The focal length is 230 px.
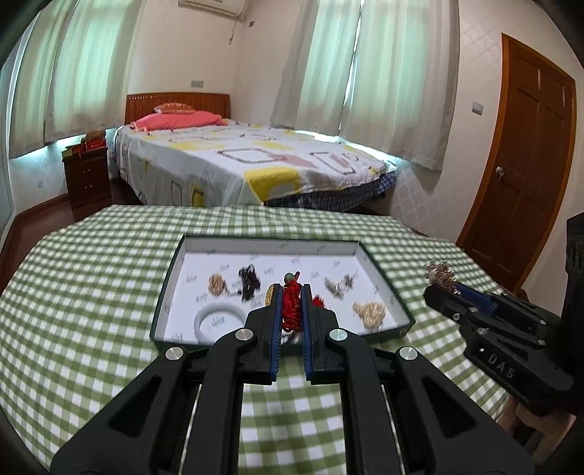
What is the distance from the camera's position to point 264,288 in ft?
1.088

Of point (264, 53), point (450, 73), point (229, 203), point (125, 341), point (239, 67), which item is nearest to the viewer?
point (125, 341)

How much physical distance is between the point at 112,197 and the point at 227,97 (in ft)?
6.204

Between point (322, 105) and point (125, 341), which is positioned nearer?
point (125, 341)

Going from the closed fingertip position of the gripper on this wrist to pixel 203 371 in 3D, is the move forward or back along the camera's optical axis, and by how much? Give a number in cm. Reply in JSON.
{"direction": "back", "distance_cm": 7.1}

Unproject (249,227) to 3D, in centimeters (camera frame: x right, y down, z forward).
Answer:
(-9.2, -1.9, 47.3)

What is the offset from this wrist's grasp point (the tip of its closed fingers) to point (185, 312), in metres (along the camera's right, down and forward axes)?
(-0.141, 0.067, 0.131)

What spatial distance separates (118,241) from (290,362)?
392 mm

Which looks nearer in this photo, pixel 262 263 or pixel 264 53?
pixel 262 263

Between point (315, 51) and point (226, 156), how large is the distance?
5.458ft

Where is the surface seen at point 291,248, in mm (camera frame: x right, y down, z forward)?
(-3, 22, 409)

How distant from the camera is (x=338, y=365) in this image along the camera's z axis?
64mm

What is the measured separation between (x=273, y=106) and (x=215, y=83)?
934 millimetres

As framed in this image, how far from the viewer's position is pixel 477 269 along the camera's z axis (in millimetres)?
480

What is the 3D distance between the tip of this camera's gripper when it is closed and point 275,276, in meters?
0.229

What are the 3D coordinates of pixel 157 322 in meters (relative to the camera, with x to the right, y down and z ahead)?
(-0.155, 0.099, 0.211)

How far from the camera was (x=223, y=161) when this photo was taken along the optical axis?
67.4cm

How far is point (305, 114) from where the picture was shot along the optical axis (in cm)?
183.6

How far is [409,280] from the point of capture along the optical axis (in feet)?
1.311

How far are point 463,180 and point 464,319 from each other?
1.754 metres

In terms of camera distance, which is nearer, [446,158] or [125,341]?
[125,341]

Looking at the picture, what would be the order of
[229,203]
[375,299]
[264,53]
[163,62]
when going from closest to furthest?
[375,299] < [229,203] < [163,62] < [264,53]

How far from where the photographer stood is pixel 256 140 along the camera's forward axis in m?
1.188

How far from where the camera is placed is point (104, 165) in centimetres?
139.1

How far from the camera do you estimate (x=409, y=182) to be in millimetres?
1589

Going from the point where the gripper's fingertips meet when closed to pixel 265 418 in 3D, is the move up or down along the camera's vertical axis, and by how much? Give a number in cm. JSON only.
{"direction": "down", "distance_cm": 14.5}

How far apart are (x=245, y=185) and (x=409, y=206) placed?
1.526 metres
